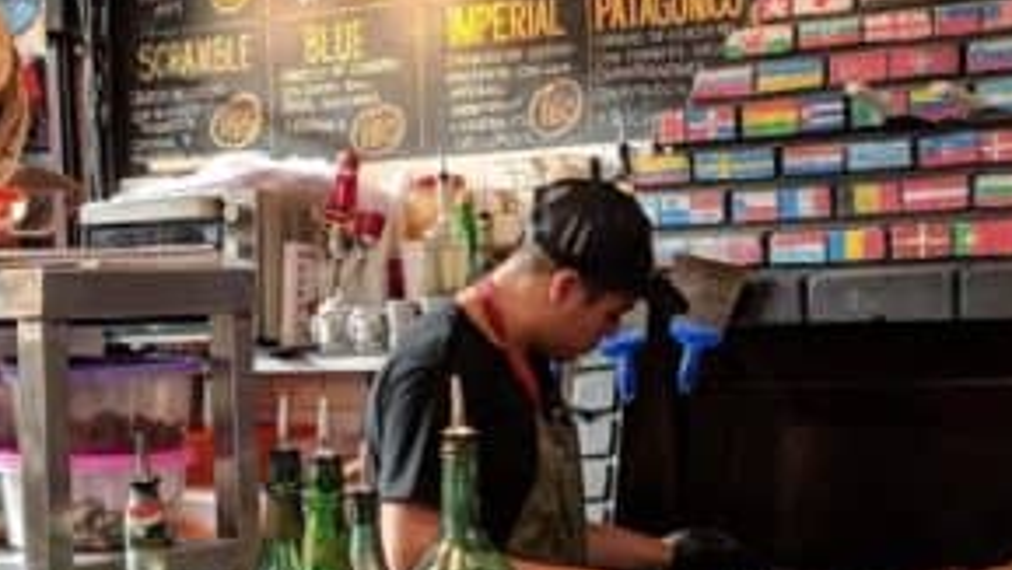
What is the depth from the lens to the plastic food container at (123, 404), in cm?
233.8
